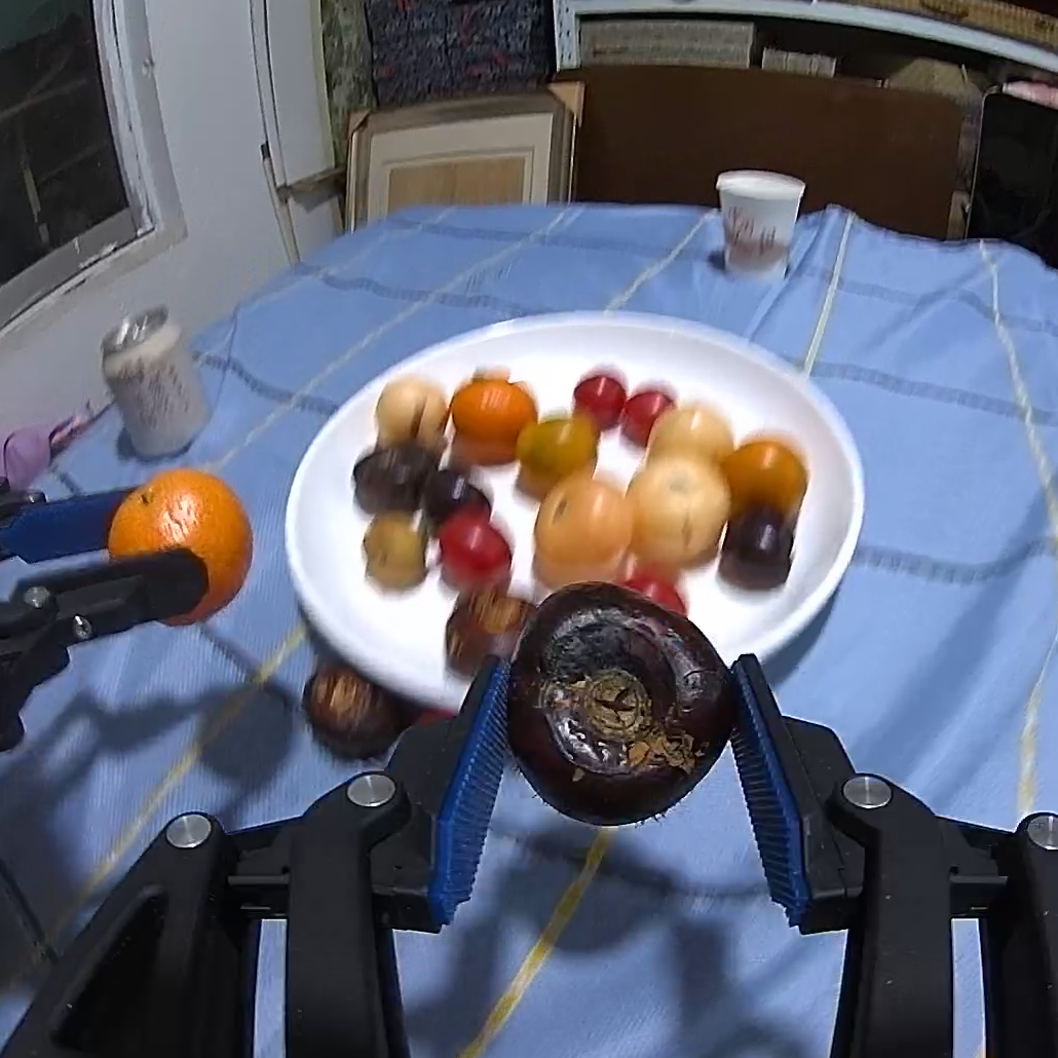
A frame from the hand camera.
Prompt: Suppose the image is cut down the middle and the two halves trade places. Would the paper cup then sit in the left-hand half?
Response: yes

Prompt: Which of the paper cup or the dark brown fruit located at 620,694 would a ball rolled straight from the camera at constant speed take longer to hit, if aimed at each in turn?
Response: the paper cup

